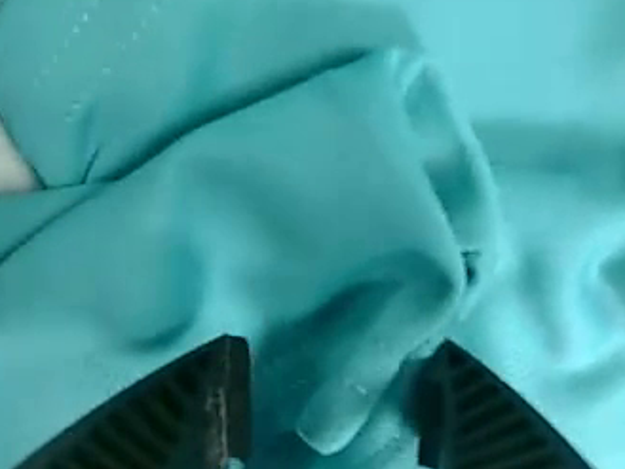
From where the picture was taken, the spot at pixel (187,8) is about 122 millimetres away.
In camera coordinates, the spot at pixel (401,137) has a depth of 121 millimetres.
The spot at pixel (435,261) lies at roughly 127 millimetres from the camera.
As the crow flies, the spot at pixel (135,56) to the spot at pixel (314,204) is 34 millimetres.
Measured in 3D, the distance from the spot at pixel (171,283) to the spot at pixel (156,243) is 7 millimetres.
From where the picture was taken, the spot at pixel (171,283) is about 132 millimetres away.
